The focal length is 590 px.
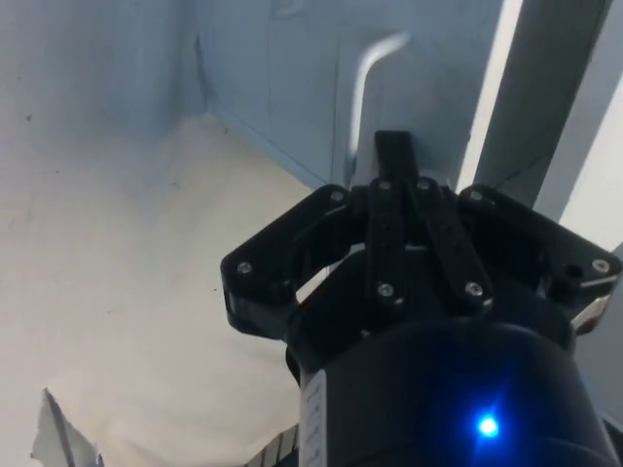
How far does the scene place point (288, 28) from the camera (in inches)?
15.94

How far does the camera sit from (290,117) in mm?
455

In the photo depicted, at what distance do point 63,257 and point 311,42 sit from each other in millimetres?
311

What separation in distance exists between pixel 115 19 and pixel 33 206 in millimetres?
167

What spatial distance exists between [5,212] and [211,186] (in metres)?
0.200

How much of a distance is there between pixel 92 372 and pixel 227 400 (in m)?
0.279

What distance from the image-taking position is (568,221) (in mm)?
317

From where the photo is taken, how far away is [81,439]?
2.343ft

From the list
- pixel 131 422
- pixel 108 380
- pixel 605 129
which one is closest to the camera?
pixel 605 129

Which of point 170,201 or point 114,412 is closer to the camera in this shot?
point 170,201

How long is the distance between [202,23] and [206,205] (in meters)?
0.197

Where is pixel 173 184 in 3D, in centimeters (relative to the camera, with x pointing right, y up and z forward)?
(-13.7, 5.9, 58.3)

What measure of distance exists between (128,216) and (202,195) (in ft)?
0.270

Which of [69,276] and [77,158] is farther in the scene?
[69,276]

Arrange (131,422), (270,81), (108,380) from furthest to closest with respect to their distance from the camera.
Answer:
(131,422) → (108,380) → (270,81)

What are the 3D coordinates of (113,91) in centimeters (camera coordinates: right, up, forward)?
(-16.3, 12.4, 48.5)

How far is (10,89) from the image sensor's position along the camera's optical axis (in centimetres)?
43.0

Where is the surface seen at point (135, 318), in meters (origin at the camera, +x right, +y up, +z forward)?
(-0.197, -0.083, 0.659)

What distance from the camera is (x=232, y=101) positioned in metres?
0.519

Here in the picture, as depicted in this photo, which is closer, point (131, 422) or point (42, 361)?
point (42, 361)

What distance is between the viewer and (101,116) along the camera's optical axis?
1.611ft

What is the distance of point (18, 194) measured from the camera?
480mm

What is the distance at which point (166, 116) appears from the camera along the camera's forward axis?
0.534 meters
